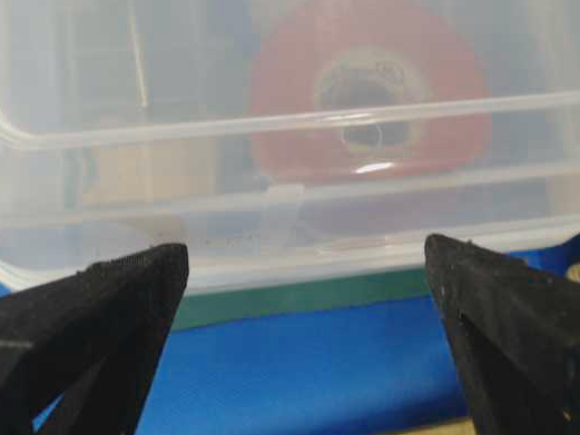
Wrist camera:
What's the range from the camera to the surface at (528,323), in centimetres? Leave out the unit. 9.8
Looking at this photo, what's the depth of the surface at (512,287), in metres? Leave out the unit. 0.110
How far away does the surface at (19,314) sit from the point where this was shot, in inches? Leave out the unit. 4.0
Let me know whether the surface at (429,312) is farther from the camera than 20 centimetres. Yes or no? yes
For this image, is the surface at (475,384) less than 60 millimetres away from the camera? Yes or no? no
